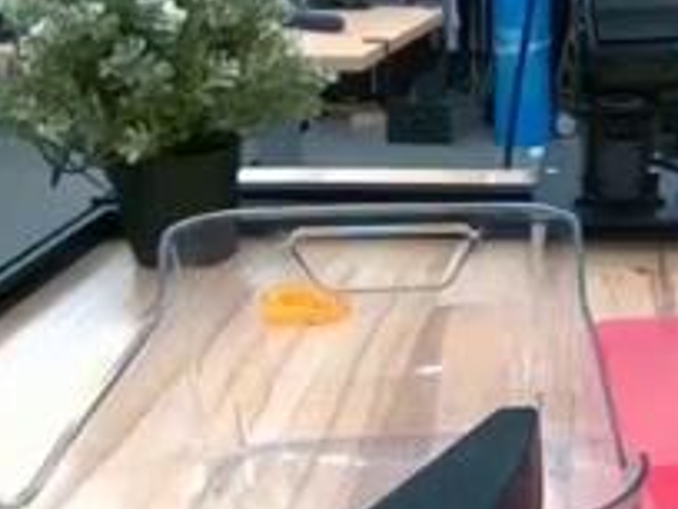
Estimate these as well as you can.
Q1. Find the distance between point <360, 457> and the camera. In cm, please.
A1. roughly 49.1 centimeters

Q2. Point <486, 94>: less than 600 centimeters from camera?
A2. yes

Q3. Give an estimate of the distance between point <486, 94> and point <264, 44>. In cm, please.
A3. roughly 293.4 centimeters

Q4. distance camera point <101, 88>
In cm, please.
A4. roughly 68.5 centimeters

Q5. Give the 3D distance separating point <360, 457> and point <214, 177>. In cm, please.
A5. roughly 28.9 centimeters

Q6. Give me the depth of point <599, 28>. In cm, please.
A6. roughly 68.7 centimeters

